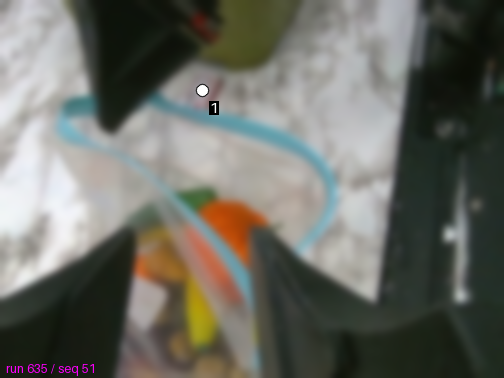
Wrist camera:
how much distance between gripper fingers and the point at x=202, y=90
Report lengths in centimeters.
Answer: That's about 41.1 cm.
